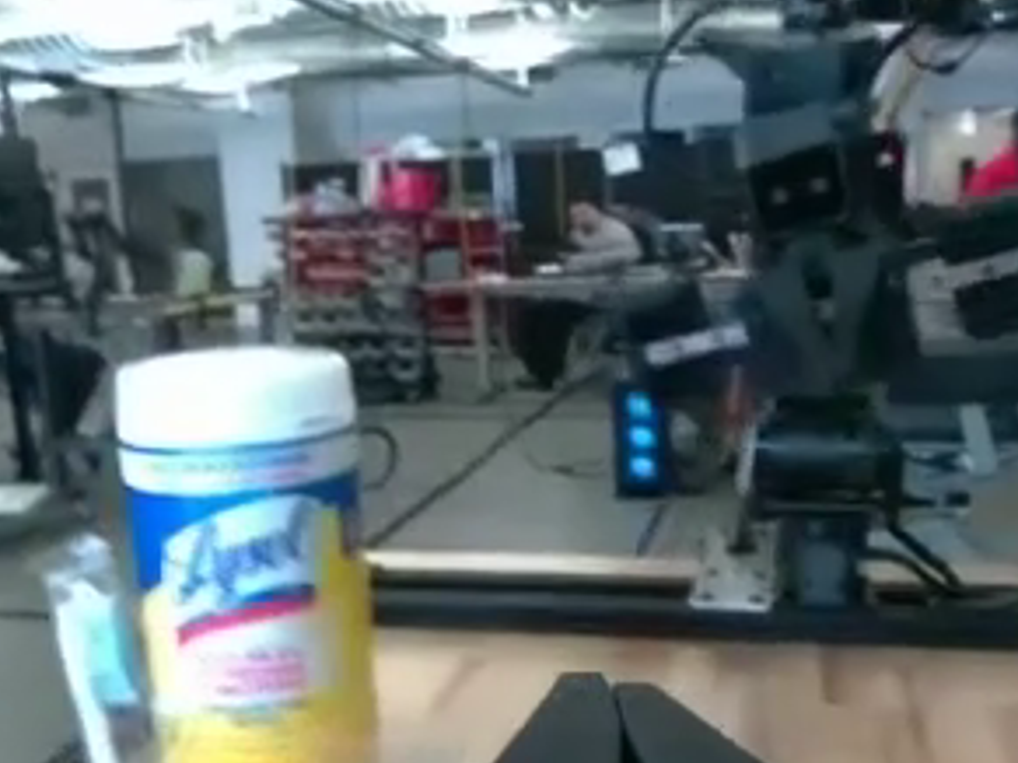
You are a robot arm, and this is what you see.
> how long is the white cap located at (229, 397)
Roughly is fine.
0.10 meters
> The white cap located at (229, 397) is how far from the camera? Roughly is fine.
0.48 meters
